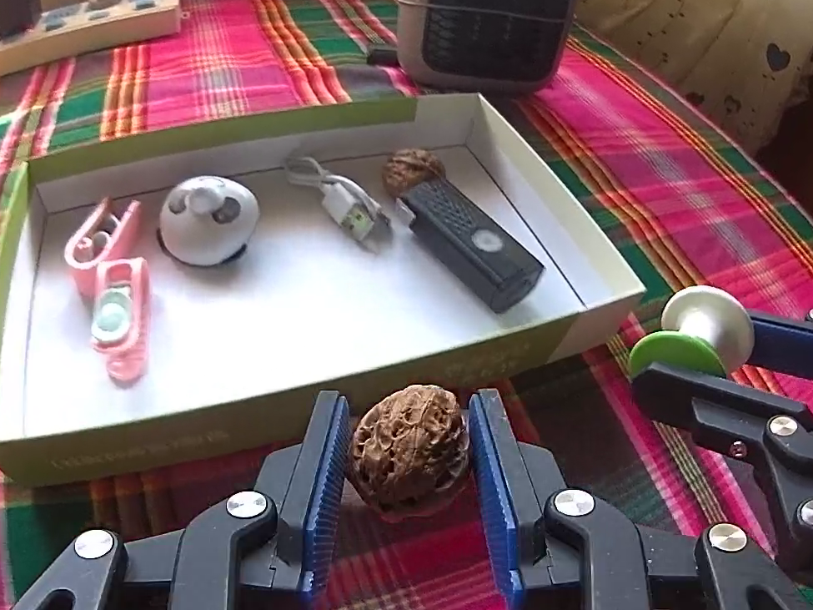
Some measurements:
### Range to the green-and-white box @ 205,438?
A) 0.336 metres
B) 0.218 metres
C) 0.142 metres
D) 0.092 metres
C

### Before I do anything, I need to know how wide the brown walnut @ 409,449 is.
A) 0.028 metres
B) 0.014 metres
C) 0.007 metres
A

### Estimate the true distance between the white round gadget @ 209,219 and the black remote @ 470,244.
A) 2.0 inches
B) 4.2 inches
B

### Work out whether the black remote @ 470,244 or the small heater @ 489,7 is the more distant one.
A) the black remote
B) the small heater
B

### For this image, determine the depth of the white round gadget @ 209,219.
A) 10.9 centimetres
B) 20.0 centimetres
B

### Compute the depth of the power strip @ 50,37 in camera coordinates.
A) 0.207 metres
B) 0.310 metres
B

